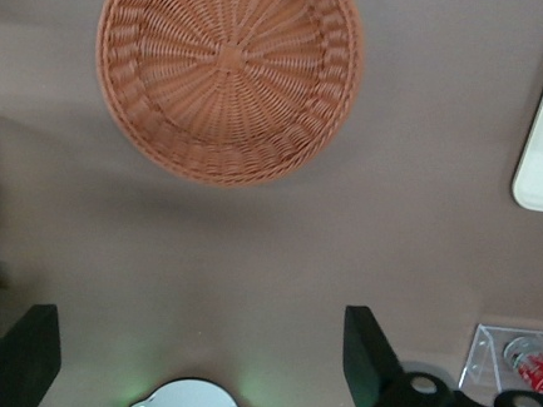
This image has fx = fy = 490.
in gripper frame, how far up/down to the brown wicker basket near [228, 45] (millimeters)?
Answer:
114 mm up
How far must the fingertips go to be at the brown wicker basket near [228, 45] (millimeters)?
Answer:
448 mm
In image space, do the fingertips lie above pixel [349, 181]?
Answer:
no
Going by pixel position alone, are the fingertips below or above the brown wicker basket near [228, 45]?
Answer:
below
